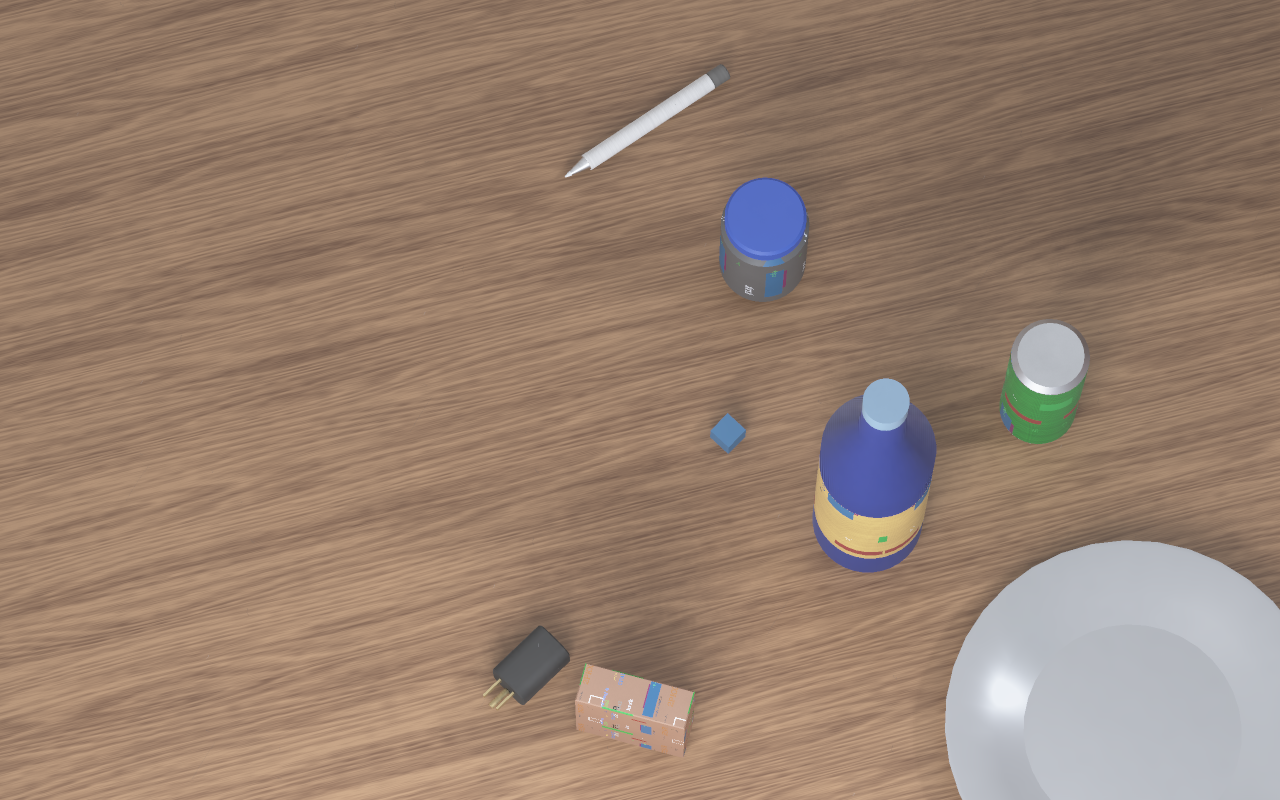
- the jar breadth: 0.06 metres.
- camera range to the marker: 3.96 metres.
- the can depth from viewpoint: 3.79 metres.
